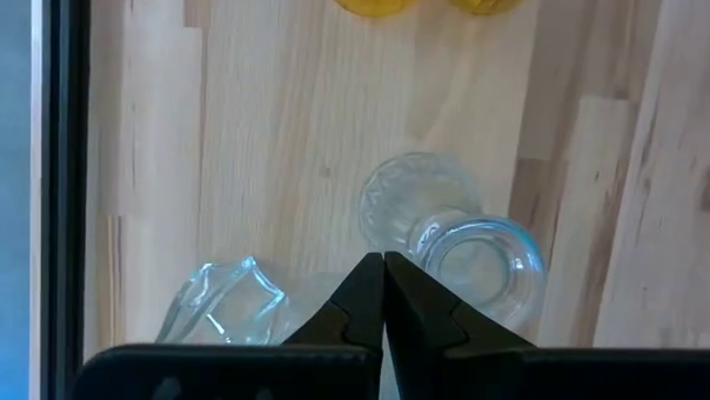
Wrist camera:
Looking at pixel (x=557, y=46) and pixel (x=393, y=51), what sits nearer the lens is pixel (x=393, y=51).
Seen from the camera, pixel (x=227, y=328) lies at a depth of 23.4 cm.
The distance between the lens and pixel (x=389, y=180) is 24.2 cm.
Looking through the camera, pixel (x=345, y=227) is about 24.6 cm away.
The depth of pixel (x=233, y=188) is 24.9 cm.
